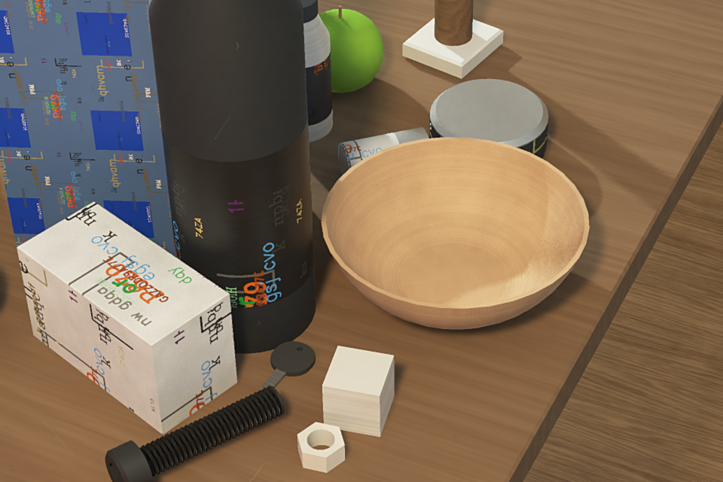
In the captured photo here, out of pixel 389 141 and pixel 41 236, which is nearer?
pixel 41 236

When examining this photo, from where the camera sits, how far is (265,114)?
1.00 meters

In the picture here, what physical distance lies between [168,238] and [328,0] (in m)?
0.33

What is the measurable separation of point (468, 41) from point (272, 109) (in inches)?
15.13

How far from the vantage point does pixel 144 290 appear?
3.447 feet

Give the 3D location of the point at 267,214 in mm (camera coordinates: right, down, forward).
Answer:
(-56, -16, 1048)

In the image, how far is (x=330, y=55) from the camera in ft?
4.24

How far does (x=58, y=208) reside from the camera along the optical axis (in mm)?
1169

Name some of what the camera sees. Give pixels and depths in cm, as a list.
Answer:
- bolt (192,437): 103.3 cm
- can (492,114): 124.9 cm

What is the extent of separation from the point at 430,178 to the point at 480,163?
0.116 feet

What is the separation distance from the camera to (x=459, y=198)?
120.0cm

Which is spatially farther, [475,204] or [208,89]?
[475,204]

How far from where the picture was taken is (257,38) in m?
0.97

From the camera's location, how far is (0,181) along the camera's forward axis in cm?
125.6

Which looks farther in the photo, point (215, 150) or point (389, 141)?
point (389, 141)

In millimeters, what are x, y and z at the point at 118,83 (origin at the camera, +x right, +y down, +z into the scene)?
(-152, -99, 1098)

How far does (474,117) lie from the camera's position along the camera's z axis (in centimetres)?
124.7

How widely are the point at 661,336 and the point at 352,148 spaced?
1264 mm
